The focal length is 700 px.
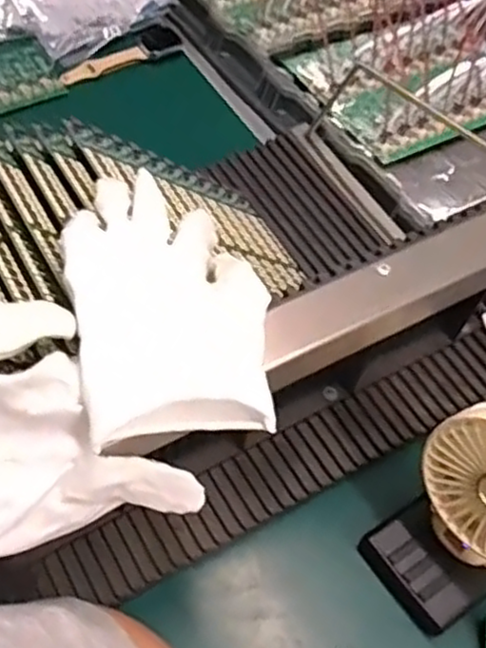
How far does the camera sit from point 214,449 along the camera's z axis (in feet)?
1.472

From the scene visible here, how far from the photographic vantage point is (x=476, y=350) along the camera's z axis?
0.520 meters

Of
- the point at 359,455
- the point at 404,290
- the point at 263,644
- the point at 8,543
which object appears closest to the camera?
the point at 8,543

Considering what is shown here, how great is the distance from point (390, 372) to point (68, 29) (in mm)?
486

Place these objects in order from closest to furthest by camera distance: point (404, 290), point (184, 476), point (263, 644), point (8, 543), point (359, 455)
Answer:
point (8, 543), point (184, 476), point (404, 290), point (263, 644), point (359, 455)

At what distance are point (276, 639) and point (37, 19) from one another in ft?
2.111

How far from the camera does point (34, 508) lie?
28.5cm

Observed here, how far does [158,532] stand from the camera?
0.422m

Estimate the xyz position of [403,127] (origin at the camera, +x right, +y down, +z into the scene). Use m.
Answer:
(0.143, -0.176, 0.663)

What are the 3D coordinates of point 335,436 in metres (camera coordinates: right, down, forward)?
(0.060, 0.075, 0.471)

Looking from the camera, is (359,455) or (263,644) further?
(359,455)

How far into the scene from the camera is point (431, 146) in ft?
2.193

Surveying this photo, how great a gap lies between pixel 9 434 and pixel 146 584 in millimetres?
167

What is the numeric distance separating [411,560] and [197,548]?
0.424 ft

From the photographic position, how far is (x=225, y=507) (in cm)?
43.5

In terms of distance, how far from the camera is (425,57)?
738 mm

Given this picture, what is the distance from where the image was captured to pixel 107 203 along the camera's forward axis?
369 mm

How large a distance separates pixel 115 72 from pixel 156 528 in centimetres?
47.1

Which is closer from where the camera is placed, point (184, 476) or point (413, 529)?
point (184, 476)

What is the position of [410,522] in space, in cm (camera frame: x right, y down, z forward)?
(10.3, 12.4, 44.3)

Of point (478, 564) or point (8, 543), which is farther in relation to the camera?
point (478, 564)

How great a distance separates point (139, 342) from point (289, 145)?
0.361 m

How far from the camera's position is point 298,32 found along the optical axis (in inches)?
28.62
